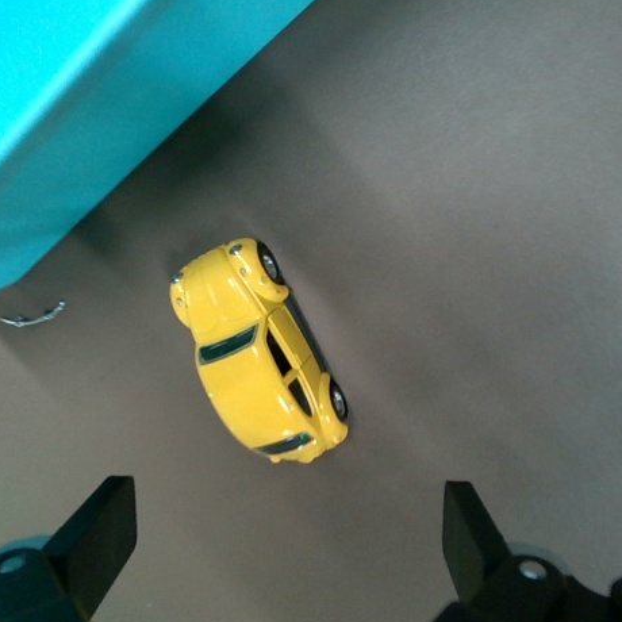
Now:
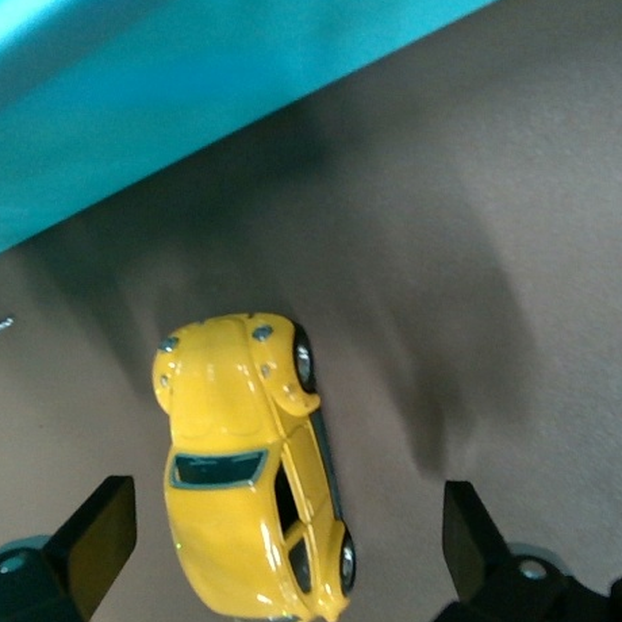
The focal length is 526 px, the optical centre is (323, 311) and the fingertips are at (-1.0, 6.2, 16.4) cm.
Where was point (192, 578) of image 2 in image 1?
[227, 420]
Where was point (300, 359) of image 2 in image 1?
[267, 263]
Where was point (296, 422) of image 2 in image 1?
[275, 305]
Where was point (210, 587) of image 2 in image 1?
[240, 424]
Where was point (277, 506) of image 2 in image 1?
[272, 356]
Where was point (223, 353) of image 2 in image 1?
[213, 269]
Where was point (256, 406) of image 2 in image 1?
[242, 297]
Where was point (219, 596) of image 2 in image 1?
[248, 429]
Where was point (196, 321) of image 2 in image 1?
[192, 259]
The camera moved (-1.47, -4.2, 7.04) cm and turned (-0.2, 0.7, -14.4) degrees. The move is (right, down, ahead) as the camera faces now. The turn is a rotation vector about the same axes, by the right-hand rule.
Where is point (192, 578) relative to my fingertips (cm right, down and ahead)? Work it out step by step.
Match in image 1: (227, 420)
Lens distortion: small
Without the rotation = (227, 420) rotated by (0.2, -0.7, 14.4) degrees = (197, 390)
Parallax in y = 390 − 578 = -188 px
Pixels from centre = 390 − 311 = 79 px
Depth = (focal length × move down − pixels from centre × move ahead) / parallax = (526 × (-4.2) − 79 × 7.04) / (-188) = (-2209.2 − 556.16) / (-188) = -2765.36 / (-188) = 14.7 cm
Right of the camera = (x − centre x) × depth / focal length = (192 − 323) × 14.7 / 526 = -3.7 cm
Down from the camera = (y − centre y) × depth / focal length = (578 − 311) × 14.7 / 526 = 7.5 cm
Offset = (right, down, depth) − fingertips = (-3.7, 7.5, 14.7) − (-1.0, 6.2, 16.4) = (-2.7, 1.3, -1.7) cm
Between the fingers? maybe
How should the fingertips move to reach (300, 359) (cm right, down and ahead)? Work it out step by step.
Match in image 1: (267, 263)
Lens distortion: small
Without the rotation = (267, 263) rotated by (0.2, -0.7, 14.4) degrees = (274, 248)
Parallax in y = 248 − 359 = -111 px
Pixels from centre = 248 − 311 = -63 px
Depth = (focal length × move down − pixels from centre × move ahead) / parallax = (526 × (-4.2) − (-63) × 7.04) / (-111) = (-2209.2 − (-443.52)) / (-111) = -1765.68 / (-111) = 15.9 cm
Right of the camera = (x − centre x) × depth / focal length = (300 − 323) × 15.9 / 526 = -0.7 cm
Down from the camera = (y − centre y) × depth / focal length = (359 − 311) × 15.9 / 526 = 1.5 cm
Offset = (right, down, depth) − fingertips = (-0.7, 1.5, 15.9) − (-1.0, 6.2, 16.4) = (0.3, -4.7, -0.5) cm
Between the fingers? no
